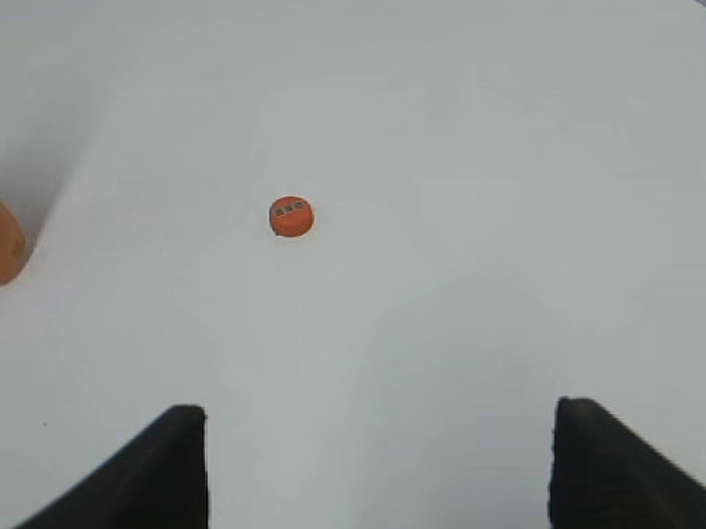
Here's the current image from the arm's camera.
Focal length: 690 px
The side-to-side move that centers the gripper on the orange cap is 5.6 centimeters to the left.
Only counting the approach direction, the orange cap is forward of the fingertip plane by 35.9 centimeters.
